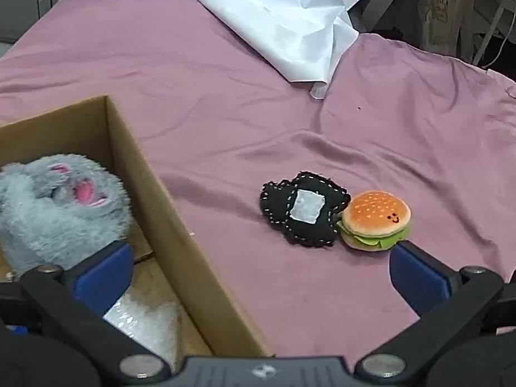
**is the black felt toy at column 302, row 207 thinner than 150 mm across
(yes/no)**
Yes

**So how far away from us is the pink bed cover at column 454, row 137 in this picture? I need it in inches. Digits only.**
16.9

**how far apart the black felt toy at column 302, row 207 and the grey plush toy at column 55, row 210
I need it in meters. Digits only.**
0.172

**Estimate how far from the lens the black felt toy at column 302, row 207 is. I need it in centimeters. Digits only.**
30.2

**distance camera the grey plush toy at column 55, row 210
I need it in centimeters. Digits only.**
21.5

